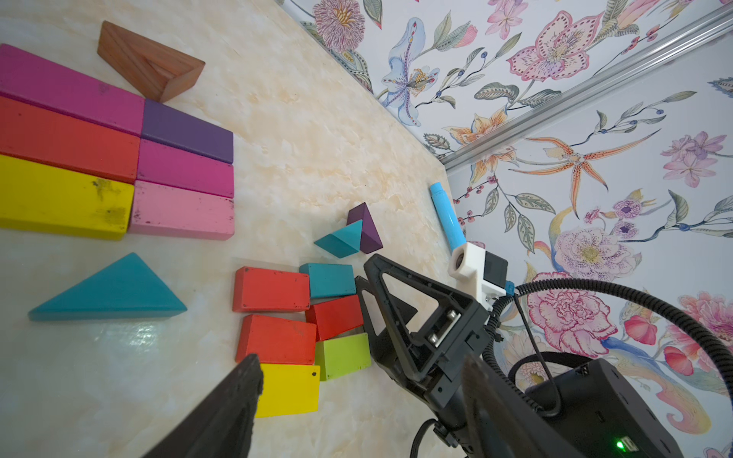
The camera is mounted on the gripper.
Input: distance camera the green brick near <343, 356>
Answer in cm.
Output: 23.3 centimetres
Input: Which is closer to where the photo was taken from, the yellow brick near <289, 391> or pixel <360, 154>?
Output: the yellow brick near <289, 391>
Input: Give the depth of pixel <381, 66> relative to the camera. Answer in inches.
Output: 20.0 inches
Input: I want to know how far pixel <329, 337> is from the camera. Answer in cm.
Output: 23.0 centimetres
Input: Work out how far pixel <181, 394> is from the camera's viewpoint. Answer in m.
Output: 0.154 metres
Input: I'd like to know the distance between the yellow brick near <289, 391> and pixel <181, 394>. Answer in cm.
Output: 6.7 centimetres
